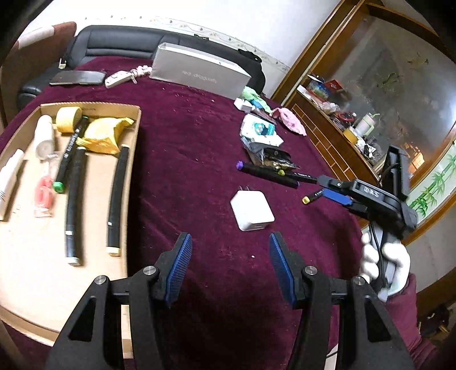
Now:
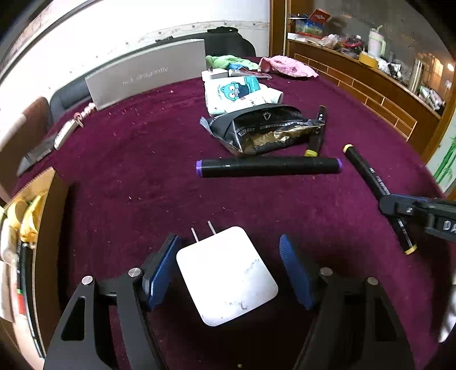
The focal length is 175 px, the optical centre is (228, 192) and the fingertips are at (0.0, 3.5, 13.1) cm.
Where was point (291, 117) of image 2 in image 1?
[285, 158]
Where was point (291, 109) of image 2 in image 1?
[286, 154]
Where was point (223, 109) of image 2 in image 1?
[252, 136]
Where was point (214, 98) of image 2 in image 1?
[248, 127]
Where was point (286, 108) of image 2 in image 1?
[285, 152]
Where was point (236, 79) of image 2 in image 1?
[264, 122]
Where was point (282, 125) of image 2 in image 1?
[279, 160]
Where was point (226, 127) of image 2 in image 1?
[258, 149]
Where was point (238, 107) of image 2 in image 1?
[261, 140]
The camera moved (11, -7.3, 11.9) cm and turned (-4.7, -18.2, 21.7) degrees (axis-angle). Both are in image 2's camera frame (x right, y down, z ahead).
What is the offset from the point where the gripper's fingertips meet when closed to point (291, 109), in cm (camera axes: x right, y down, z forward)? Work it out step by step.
Match in image 1: (286, 154)
Lens distortion: too large to triangulate
Depth by eye ≈ 17.2 cm
Right of the camera ≈ 7.0 cm
Down from the camera ≈ -9.3 cm
Offset = (right, down, depth) − fingertips = (7.0, -9.3, 17.2) − (0.0, 3.5, 13.1) = (7.0, -12.8, 4.1) cm
If I closed now, would that point be between the fingertips? no
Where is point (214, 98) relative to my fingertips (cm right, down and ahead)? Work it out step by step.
Match in image 1: (248, 127)
Lens distortion: noticeable, but triangulation still works here
Corrected for the turn = (248, 127) rotated by (4.7, 18.2, -21.7) degrees = (276, 91)
Shift in x = 276 − 214 = 62 px
Pixels from centre = 276 − 228 = 48 px
Depth = (focal length × move right − pixels from centre × move ahead) / shift = (175 × 11 − 48 × 11.9) / 62 = (1925 − 571.2) / 62 = 1353.8 / 62 = 21.8 cm
Right of the camera ≈ -1.9 cm
Down from the camera ≈ -13.0 cm
Offset = (right, down, depth) − fingertips = (-1.9, -13.0, 21.8) − (0.0, 3.5, 13.1) = (-1.9, -16.5, 8.7) cm
If I closed now, would that point be between the fingertips? no
